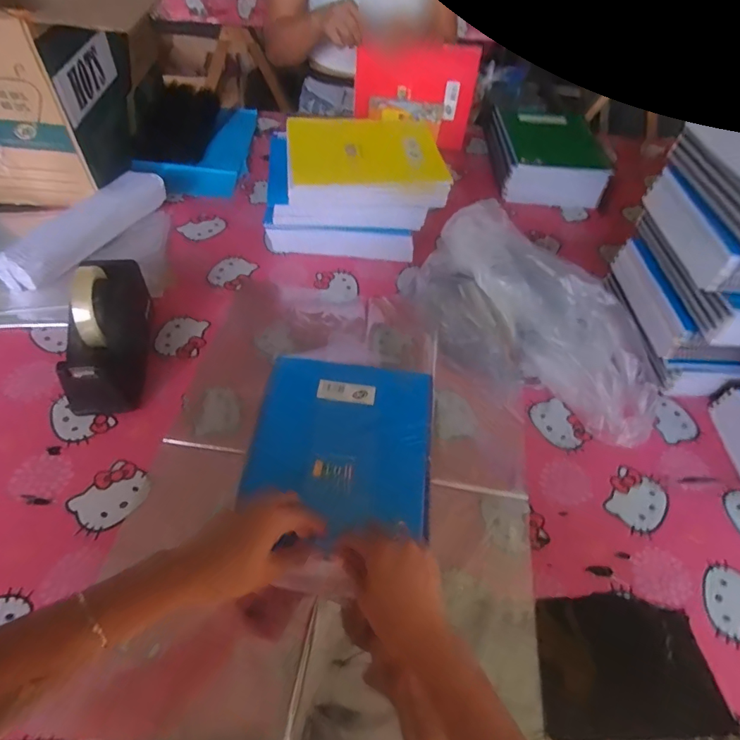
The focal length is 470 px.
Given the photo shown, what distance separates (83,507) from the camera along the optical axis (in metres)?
0.542

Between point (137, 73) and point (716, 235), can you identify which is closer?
point (716, 235)

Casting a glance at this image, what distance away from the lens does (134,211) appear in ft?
2.770

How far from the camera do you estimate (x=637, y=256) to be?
74.2 cm

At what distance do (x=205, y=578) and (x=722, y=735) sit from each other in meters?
0.514

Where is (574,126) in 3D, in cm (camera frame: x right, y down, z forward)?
(50.1, -59.8, 115.5)

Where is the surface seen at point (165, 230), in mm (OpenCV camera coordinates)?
(-378, -259, 873)

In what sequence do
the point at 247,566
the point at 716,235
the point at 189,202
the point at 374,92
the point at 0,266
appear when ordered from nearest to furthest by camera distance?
the point at 247,566 → the point at 716,235 → the point at 0,266 → the point at 189,202 → the point at 374,92

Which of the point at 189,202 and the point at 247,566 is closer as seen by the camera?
the point at 247,566

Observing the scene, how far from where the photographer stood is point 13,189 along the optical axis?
2.846 feet

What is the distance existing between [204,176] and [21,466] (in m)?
0.675

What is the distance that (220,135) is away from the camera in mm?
1088

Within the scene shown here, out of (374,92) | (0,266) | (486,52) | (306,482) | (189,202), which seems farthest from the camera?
(486,52)

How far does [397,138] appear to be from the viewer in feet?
2.647

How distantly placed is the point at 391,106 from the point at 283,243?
1.514 feet

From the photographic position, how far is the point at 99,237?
30.91 inches

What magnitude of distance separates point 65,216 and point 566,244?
0.904m

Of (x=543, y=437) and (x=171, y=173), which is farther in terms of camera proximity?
(x=171, y=173)

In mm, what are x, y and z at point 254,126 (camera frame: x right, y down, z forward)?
(-277, -582, 1124)

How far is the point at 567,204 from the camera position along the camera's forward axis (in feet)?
3.272

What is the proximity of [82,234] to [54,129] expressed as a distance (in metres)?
0.182

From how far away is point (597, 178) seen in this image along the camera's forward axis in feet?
3.180

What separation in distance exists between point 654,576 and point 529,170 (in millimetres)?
771
